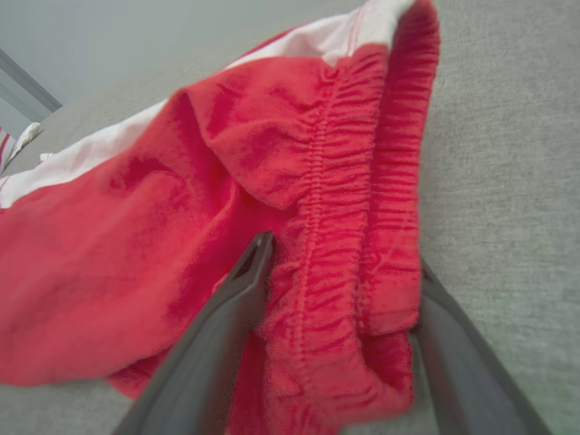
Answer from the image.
the spot at (x=85, y=244) further than 20 cm from cam
Answer:
no
What's the range from the camera to the spot at (x=406, y=144)? A rough figure will do.
Answer:
9 cm
Has the spot at (x=275, y=331) got more than 20 cm of space between it and the camera?
Answer:
no
Which has the larger distance to the camera, the spot at (x=365, y=174) or the spot at (x=517, y=63)?
Answer:
the spot at (x=517, y=63)
I need to know: is the spot at (x=81, y=420) over 5.4 cm from the camera?
Answer:
yes
Less than 5 cm from the camera: is that where the spot at (x=505, y=128) is?
Answer:
no
